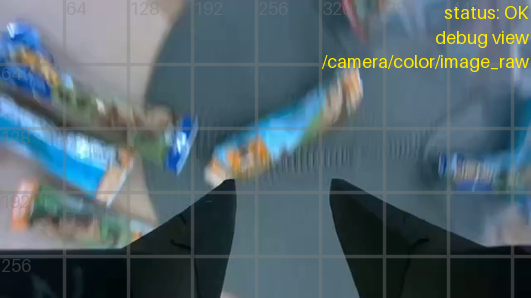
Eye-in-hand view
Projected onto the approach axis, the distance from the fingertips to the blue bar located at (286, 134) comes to 9.2 centimeters.
